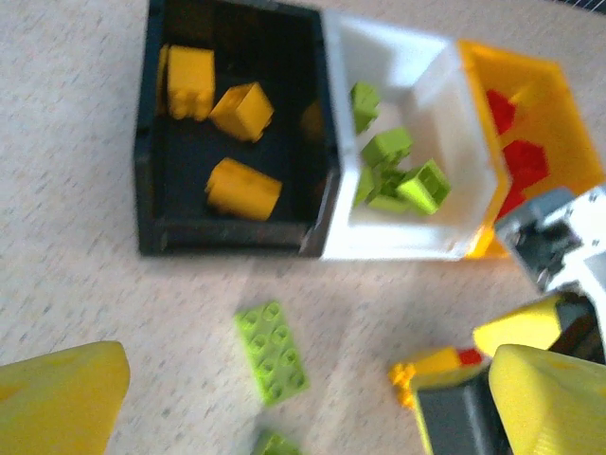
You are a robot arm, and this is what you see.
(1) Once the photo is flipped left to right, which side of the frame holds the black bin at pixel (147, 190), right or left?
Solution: right
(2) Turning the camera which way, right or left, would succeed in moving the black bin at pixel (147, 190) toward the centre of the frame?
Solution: left
